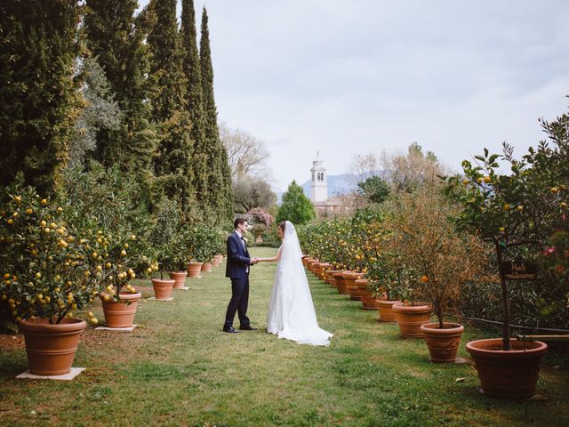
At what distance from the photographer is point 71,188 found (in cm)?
941

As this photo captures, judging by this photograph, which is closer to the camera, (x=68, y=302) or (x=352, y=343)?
(x=68, y=302)

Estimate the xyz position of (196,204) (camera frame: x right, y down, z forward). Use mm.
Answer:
(-3784, -399, 21797)

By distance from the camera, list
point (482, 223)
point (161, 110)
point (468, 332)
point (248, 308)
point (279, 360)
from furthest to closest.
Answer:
point (161, 110) → point (248, 308) → point (468, 332) → point (279, 360) → point (482, 223)

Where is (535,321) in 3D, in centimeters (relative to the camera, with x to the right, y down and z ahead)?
(336, 145, 682)

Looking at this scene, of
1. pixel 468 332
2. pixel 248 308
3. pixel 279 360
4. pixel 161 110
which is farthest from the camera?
pixel 161 110

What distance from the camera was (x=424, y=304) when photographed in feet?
27.9

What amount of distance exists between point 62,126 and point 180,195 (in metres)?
12.7

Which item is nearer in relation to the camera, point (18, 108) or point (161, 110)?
point (18, 108)

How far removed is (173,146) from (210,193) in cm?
1081

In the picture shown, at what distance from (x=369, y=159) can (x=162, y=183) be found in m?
38.4

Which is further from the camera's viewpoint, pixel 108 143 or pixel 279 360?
pixel 108 143

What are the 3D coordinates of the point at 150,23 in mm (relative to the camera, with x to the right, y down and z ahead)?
(-3857, -5471, 14688)

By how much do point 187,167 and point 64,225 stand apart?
13792 millimetres

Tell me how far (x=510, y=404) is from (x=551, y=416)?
400mm

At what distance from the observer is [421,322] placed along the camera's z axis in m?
8.22

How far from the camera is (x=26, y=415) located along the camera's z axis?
443 cm

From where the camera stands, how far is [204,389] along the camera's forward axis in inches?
214

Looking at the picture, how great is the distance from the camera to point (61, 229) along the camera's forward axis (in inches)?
239

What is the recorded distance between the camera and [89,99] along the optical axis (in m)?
13.2

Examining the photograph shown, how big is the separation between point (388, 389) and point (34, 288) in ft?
13.5

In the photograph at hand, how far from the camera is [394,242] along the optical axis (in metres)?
8.34

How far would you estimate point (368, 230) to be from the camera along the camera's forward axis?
11883 mm
